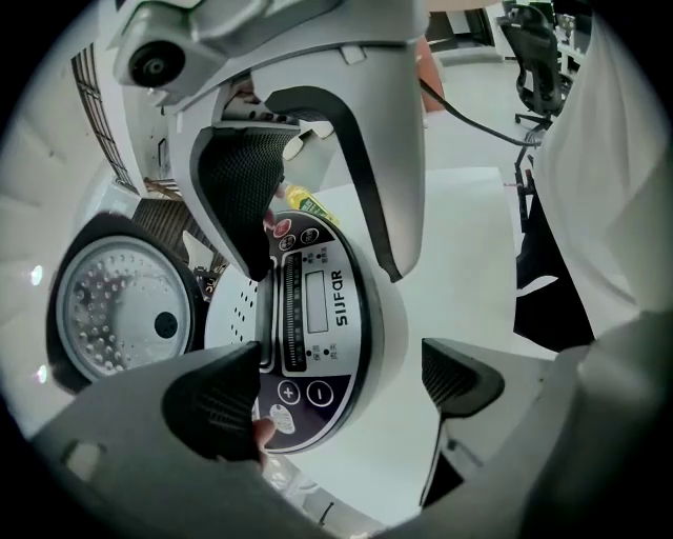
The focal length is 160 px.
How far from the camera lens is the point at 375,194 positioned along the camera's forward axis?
63 mm

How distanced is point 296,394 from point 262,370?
28 mm

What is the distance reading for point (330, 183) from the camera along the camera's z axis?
4.562 ft

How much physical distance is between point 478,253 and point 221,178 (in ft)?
1.12

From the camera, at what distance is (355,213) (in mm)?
386

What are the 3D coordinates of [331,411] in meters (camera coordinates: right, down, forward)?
(-0.004, 0.082, 0.071)

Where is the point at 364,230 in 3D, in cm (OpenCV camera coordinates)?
(5.8, -8.1, 35.5)

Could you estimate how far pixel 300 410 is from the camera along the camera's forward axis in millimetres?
74

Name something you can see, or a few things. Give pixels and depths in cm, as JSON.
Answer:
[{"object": "panel", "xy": [310, 338], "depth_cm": 8.9}]

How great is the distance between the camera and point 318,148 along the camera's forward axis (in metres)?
1.83

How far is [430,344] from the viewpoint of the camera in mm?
75

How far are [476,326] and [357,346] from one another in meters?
0.23

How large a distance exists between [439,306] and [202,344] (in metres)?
0.44

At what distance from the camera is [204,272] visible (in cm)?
82.9

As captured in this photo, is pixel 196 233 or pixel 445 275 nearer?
pixel 445 275

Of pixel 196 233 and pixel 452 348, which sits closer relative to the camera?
pixel 452 348

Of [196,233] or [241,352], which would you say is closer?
[241,352]

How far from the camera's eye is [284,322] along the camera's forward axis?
97mm
